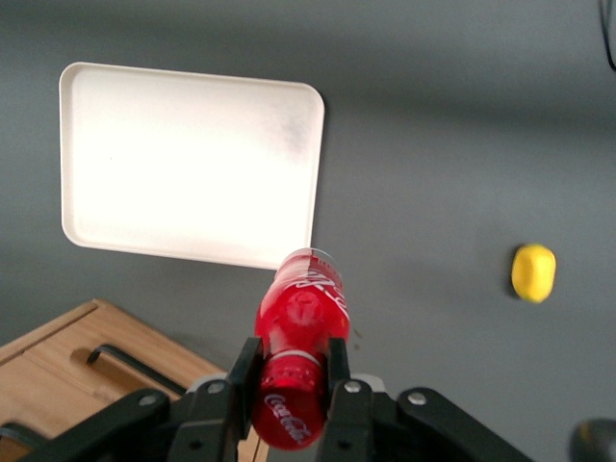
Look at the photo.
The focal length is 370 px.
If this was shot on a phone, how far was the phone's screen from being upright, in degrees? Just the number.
79
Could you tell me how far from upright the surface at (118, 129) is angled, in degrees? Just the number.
90
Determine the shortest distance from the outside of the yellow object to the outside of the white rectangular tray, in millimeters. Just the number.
298
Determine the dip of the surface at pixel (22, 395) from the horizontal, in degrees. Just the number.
83
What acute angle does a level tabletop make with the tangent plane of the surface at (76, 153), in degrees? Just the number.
3
